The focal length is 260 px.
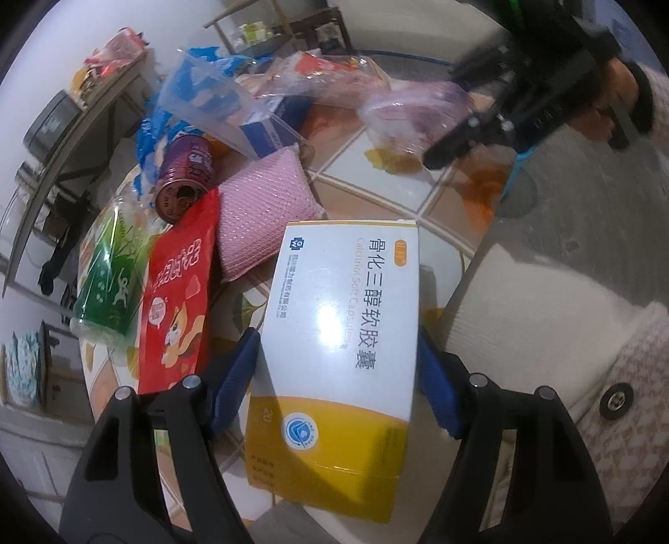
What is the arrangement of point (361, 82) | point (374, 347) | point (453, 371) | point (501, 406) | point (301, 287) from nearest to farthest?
1. point (501, 406)
2. point (453, 371)
3. point (374, 347)
4. point (301, 287)
5. point (361, 82)

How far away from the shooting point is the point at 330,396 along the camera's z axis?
0.102m

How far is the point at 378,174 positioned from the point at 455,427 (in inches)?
7.67

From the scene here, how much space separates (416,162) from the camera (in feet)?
0.672

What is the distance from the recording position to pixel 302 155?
0.236 m

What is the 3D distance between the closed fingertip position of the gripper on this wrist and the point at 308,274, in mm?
34

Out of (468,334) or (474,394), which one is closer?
(474,394)

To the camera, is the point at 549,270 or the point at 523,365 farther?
the point at 549,270

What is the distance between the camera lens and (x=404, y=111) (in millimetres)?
162

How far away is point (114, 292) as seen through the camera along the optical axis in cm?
19.5

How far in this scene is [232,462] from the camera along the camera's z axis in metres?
0.144

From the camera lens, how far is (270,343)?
120 mm

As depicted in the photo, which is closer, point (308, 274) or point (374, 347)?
point (374, 347)

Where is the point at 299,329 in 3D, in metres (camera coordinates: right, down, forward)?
(-0.017, 0.030, 0.120)

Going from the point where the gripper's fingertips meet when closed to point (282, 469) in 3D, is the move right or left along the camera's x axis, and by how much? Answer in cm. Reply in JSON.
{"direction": "left", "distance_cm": 2.5}

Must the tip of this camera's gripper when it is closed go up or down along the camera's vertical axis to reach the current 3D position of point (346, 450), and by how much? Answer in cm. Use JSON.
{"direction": "down", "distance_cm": 4.4}

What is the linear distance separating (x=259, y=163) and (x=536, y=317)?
25.9 cm

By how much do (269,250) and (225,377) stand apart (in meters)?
0.117

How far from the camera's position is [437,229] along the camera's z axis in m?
0.178

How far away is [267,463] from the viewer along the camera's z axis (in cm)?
9.4

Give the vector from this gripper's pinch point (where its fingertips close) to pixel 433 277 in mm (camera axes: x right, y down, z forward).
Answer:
(67, -28, 35)

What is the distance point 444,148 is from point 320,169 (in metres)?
0.115

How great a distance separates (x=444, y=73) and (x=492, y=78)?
1303 mm

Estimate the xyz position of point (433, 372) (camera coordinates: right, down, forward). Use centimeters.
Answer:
(4.0, 4.3, 9.3)

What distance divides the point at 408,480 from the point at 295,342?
0.377 feet

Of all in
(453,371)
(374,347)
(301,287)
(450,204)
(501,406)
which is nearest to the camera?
(501,406)

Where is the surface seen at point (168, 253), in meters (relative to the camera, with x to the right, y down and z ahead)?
(-0.172, -0.014, 0.225)
